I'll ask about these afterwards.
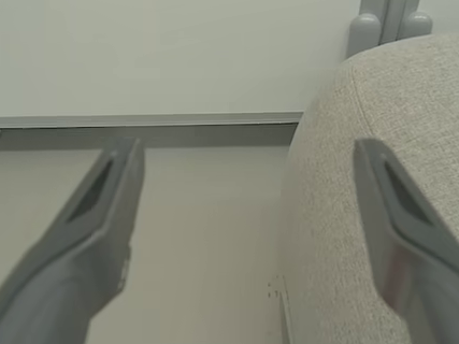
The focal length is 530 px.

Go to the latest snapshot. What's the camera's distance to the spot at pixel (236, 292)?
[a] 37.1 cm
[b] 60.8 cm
[b]
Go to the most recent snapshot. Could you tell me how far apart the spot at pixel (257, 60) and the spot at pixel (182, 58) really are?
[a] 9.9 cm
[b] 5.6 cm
[a]
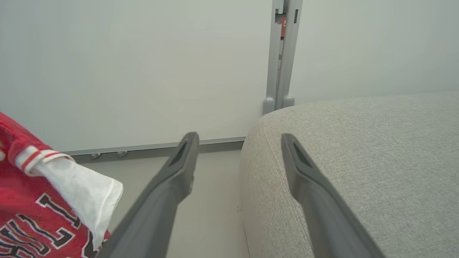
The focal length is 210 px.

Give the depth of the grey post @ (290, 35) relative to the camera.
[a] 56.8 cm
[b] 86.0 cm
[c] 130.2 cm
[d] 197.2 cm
[a]
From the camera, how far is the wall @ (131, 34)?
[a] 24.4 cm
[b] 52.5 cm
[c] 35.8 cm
[b]
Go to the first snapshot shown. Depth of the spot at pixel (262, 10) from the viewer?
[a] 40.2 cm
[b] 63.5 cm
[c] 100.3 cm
[b]
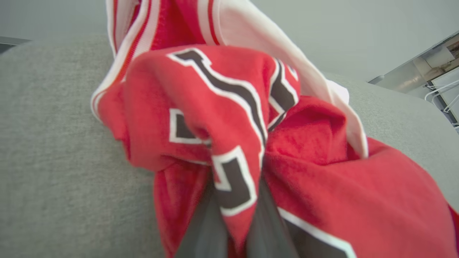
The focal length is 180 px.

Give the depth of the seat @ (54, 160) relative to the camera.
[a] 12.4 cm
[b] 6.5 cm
[b]
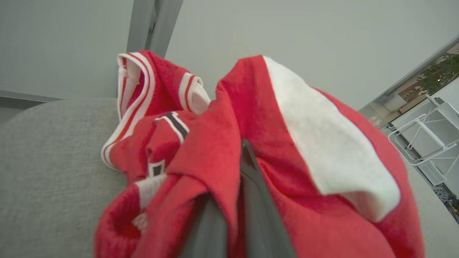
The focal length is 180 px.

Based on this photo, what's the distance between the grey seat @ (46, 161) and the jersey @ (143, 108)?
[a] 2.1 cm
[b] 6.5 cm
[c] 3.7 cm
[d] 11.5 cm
[b]
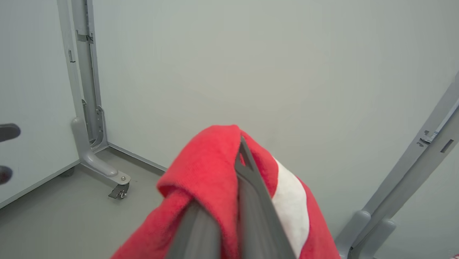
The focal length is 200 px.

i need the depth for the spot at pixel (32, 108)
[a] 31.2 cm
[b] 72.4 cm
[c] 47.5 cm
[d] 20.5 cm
[c]
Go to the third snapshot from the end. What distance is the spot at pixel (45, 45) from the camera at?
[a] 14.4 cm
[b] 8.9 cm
[b]
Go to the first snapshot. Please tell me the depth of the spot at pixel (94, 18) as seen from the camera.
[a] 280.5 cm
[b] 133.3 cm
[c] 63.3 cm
[c]
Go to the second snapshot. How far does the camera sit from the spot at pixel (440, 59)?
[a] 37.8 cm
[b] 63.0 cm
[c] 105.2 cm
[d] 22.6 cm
[b]
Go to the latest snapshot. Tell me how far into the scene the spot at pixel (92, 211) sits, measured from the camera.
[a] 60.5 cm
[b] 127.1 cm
[a]
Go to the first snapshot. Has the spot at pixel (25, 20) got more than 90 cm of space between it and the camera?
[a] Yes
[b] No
[b]
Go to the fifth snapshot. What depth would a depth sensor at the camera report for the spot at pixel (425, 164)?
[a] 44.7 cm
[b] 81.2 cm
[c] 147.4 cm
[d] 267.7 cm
[a]
